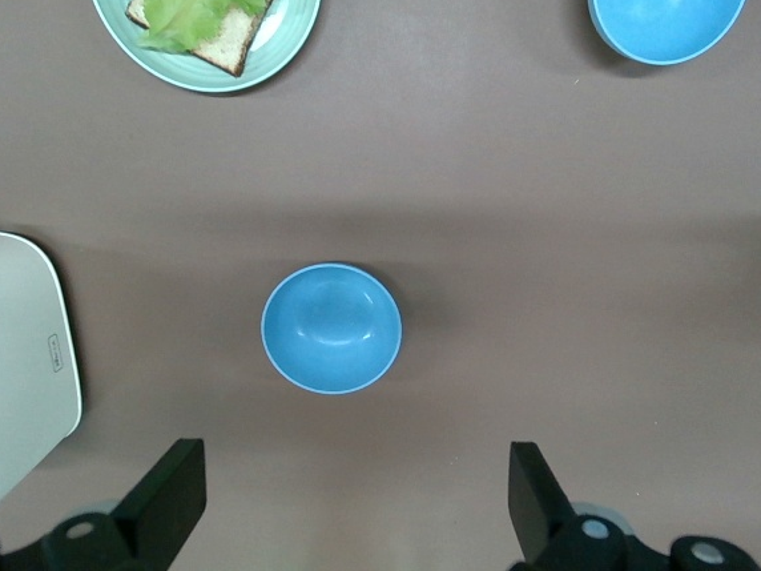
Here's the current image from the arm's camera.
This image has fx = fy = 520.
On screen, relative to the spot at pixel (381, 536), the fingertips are higher.
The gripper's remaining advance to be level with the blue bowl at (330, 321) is 367 mm.
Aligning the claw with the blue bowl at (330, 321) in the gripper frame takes 54 mm left and 36 mm down.
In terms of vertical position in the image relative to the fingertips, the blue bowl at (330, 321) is further up.
